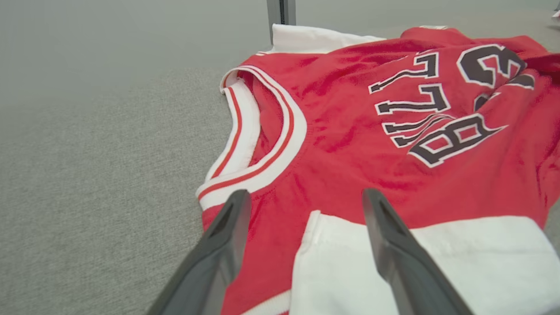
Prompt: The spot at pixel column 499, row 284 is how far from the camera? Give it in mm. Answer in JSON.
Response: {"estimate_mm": 106}

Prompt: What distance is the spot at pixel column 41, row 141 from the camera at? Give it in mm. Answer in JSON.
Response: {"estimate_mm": 256}

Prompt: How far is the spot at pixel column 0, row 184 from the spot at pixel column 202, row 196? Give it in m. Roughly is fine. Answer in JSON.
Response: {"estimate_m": 0.17}

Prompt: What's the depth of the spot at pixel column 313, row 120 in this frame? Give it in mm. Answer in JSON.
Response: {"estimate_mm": 220}

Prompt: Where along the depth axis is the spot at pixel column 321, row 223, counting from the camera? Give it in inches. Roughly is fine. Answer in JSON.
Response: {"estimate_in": 6}

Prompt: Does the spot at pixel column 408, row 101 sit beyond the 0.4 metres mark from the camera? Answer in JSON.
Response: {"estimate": false}

